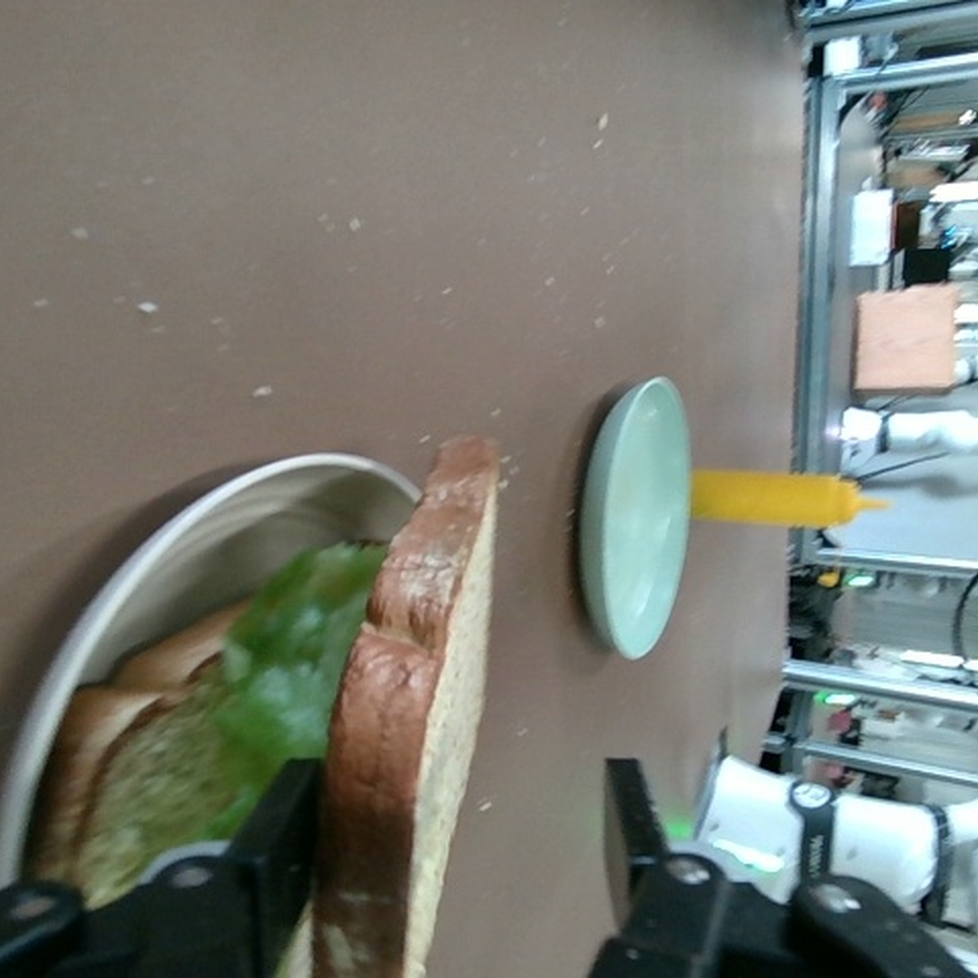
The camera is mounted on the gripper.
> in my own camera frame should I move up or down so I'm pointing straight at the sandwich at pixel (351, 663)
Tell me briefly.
Head up to aim at the sandwich at pixel (351, 663).
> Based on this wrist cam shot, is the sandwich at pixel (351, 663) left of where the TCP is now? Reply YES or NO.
YES
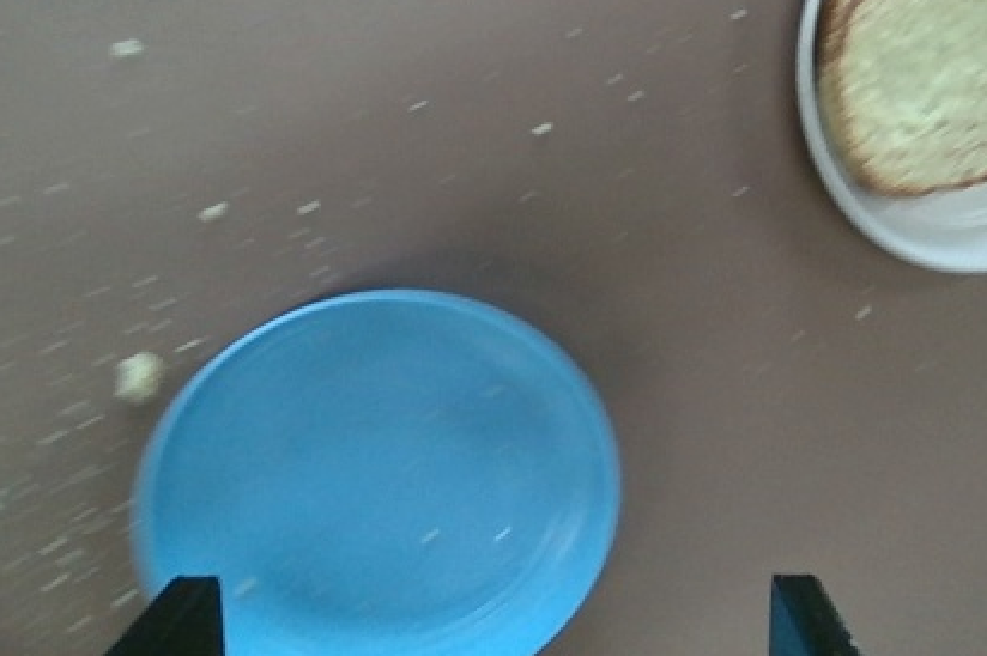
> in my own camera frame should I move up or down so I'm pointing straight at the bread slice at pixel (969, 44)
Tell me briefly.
Head up to aim at the bread slice at pixel (969, 44).
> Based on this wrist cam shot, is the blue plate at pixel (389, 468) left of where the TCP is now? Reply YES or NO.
YES
